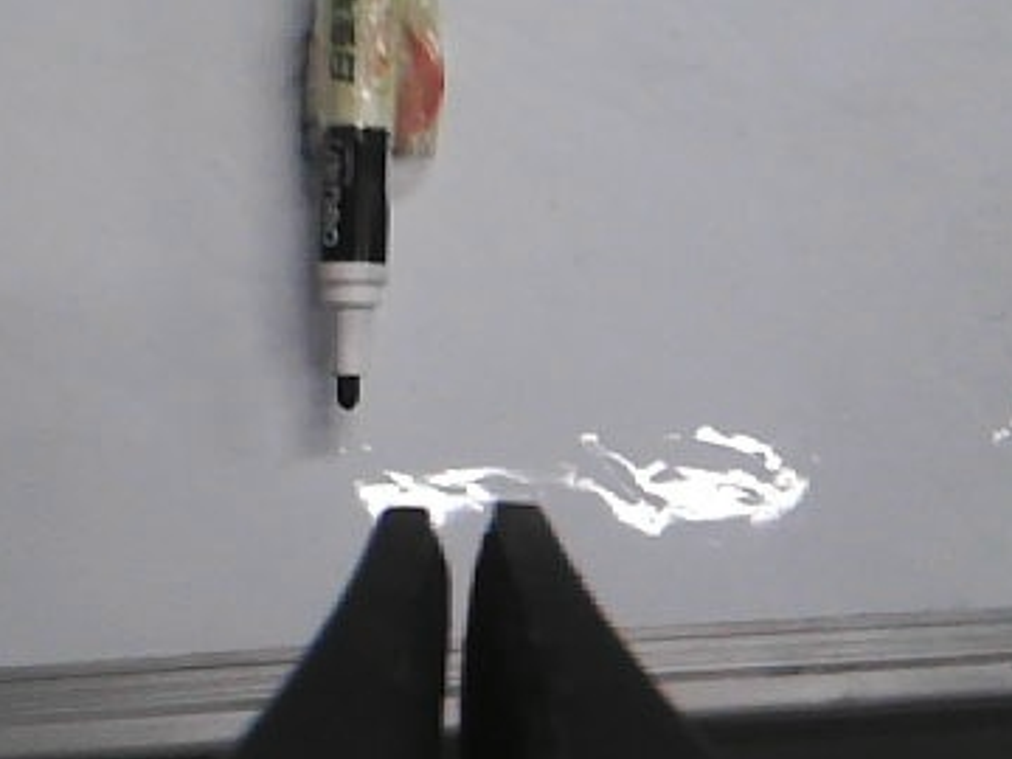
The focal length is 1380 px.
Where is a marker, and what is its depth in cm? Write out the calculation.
Location: (352, 68)
Edge pixels: (307, 75), (394, 80)
Apparent size = √((394 - 307)² + (80 - 75)²) = 87 px
Real size ≈ 1.9 cm
Depth = focal length × real size / apparent size = 1380 × 1.9 / 87 = 30.1 cm
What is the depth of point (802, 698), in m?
0.300
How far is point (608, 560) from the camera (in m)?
0.301
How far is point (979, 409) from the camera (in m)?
0.318
